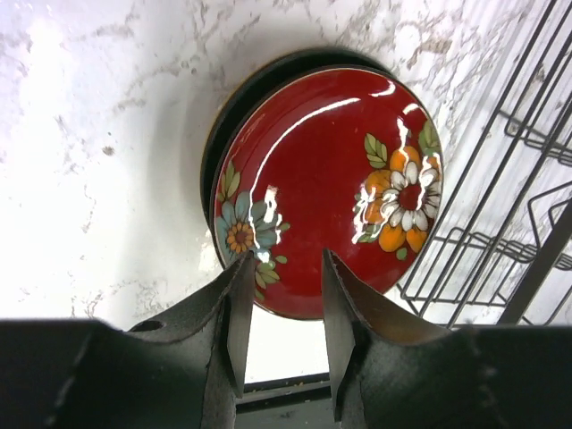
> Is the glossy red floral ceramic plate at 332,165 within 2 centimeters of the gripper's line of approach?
nope
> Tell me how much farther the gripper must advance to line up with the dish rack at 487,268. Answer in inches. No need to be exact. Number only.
5
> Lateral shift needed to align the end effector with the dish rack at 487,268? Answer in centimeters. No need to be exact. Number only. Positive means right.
22
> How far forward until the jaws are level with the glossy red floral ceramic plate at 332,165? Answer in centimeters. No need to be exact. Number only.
8
